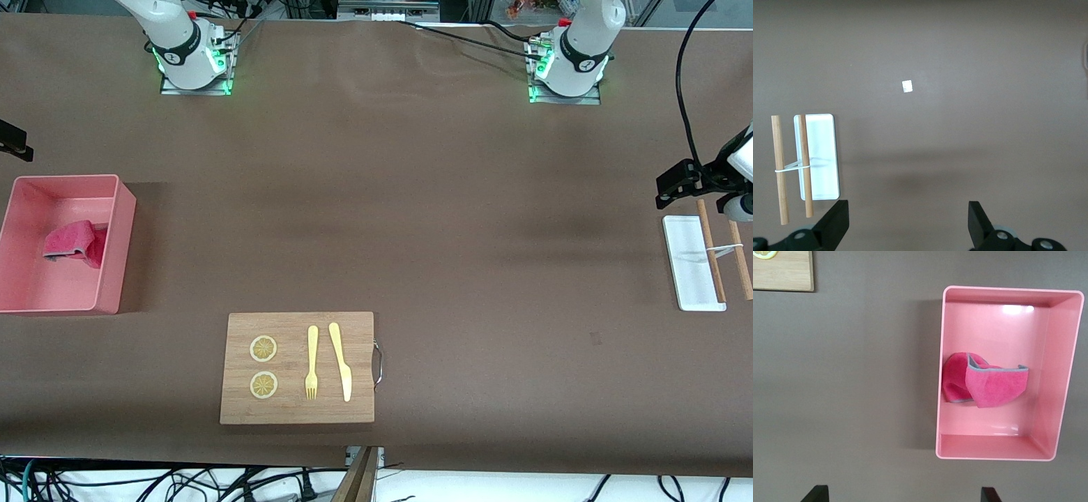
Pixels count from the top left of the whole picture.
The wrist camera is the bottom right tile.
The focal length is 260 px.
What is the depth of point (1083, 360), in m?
0.56
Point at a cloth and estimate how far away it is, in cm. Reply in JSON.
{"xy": [990, 384], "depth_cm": 49.1}
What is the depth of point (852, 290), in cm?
52.5
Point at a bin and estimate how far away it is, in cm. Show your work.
Pixel: (996, 447)
Endpoints: (939, 371), (1070, 377)
Apparent span = √((1070 − 939)² + (377 − 371)²) = 131 px
Real span ≈ 25.4 cm
Distance = focal length × real span ÷ apparent span = 260 × 25.4 ÷ 131 = 50.4 cm
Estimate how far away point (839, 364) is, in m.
0.56
